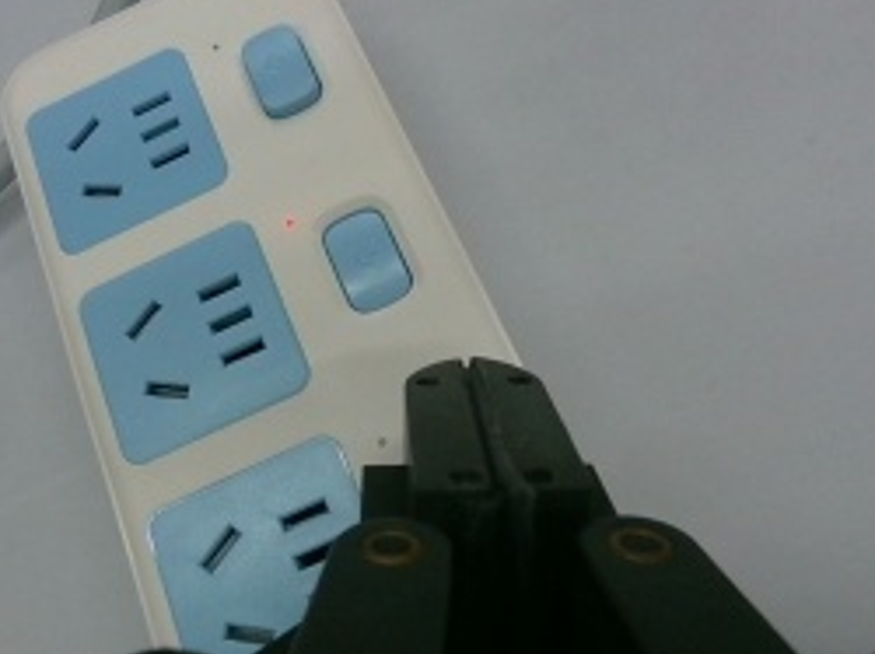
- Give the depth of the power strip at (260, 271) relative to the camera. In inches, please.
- Close to 5.1 inches.
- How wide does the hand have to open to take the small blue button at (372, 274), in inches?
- roughly 0.4 inches
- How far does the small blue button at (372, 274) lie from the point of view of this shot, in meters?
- It's roughly 0.128 meters from the lens.
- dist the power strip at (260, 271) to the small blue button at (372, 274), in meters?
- The distance is about 0.020 meters.
